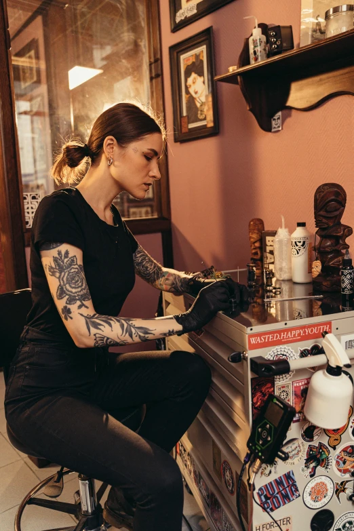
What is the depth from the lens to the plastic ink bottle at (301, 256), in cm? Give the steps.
Edges: (300, 222), (302, 283)
Physical size across the view: about 20.8 cm
Apparent size = sqrt((302 - 300)^2 + (283 - 222)^2) = 61 px
Focal length: about 460 px
Distance from the camera = focal length * physical size / apparent size = 460 * 20.8 / 61 = 156.9 cm
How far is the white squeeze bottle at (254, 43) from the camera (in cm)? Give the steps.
Edges: (252, 15), (258, 62)
Physical size across the view: about 17.4 cm
Apparent size = sqrt((258 - 252)^2 + (62 - 15)^2) = 47 px
Distance from the camera = focal length * physical size / apparent size = 460 * 17.4 / 47 = 170.3 cm
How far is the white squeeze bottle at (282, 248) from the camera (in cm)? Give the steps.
Edges: (281, 215), (282, 280)
Physical size across the view: about 23.3 cm
Apparent size = sqrt((282 - 281)^2 + (280 - 215)^2) = 65 px
Distance from the camera = focal length * physical size / apparent size = 460 * 23.3 / 65 = 164.9 cm
